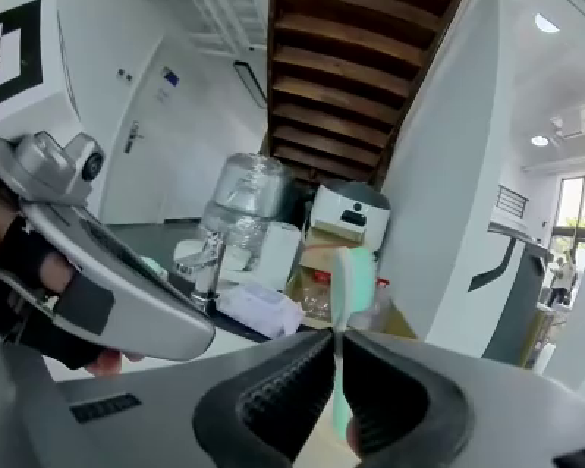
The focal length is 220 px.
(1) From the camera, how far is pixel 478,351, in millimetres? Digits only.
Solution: 856
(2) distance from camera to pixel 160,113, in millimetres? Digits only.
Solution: 2309
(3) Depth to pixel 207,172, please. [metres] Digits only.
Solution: 3.67
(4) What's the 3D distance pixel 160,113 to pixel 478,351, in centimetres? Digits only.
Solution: 359
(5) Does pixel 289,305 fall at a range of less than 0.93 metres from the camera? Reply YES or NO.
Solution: YES
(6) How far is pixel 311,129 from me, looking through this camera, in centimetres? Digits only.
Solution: 223
